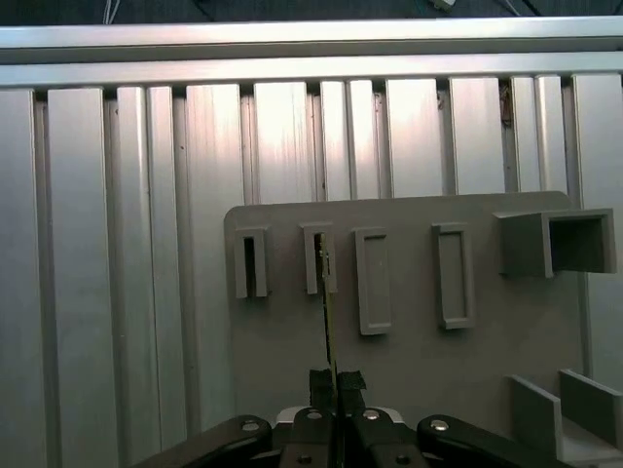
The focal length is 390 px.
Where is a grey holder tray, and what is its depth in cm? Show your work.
Pixel: (455, 288)
Endpoints: (232, 338), (579, 327)
Size in pixels = √((579 − 232)² + (338 − 327)²) = 347 px
Actual size ≈ 20.6 cm
Distance = focal length × actual size / size in pixels = 390 × 20.6 / 347 = 23.2 cm
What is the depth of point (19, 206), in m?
0.221
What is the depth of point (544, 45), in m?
0.240
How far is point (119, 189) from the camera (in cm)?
22.6
